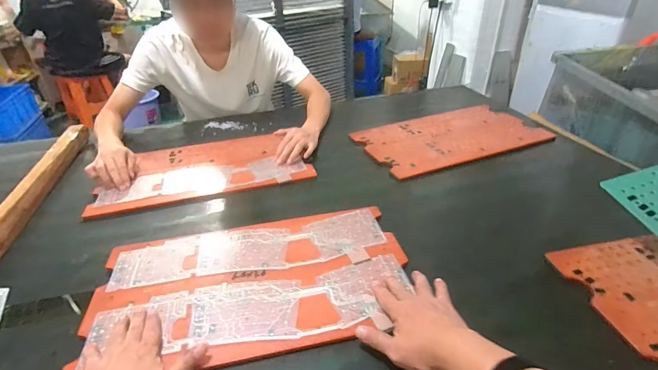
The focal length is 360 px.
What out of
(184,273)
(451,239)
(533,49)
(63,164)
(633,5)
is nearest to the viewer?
(184,273)

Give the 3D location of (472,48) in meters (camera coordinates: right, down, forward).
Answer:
(0.805, -0.765, 2.034)

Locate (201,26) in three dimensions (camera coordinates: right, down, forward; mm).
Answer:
(-339, -421, 960)

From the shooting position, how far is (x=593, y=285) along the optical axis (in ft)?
1.703

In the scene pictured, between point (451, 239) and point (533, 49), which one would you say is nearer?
point (451, 239)

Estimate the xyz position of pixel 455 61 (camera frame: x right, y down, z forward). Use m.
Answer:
(0.755, -0.737, 2.160)

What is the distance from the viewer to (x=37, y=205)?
29.58 inches

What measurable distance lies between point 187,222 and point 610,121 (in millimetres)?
1115

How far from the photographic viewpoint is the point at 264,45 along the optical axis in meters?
1.092

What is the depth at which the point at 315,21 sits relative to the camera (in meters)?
2.178

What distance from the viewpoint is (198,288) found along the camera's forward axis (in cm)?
53.9

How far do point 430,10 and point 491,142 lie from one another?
1655 mm

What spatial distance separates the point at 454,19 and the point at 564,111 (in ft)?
3.985

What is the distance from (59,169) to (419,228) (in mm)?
849

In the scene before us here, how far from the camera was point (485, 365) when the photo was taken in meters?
0.337

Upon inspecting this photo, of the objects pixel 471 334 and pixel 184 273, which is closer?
pixel 471 334

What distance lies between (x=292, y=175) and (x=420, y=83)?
1931 millimetres

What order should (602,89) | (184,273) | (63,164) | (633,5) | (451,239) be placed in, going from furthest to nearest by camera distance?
(633,5), (602,89), (63,164), (451,239), (184,273)

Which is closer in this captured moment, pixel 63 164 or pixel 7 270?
pixel 7 270

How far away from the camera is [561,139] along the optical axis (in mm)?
905

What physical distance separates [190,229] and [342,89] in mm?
1983

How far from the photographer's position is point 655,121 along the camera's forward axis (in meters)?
0.875

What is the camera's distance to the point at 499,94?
6.868ft
